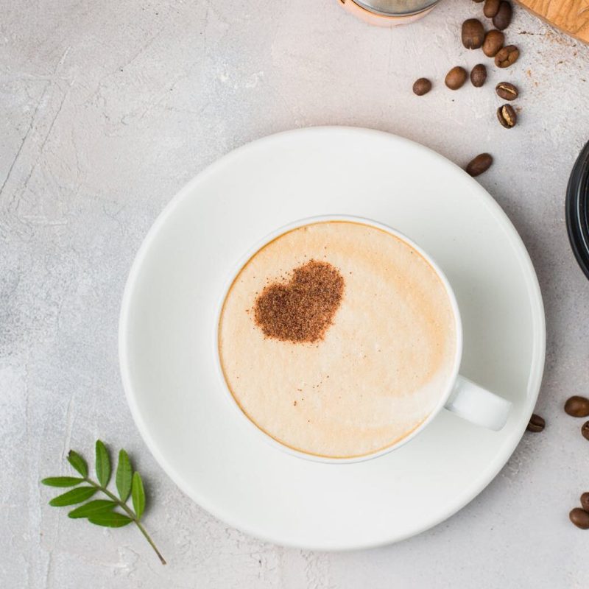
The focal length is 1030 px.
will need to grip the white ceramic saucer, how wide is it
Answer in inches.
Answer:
6.1 in
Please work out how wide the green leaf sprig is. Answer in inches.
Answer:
1.2 in
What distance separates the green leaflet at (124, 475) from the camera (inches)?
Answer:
16.4 in
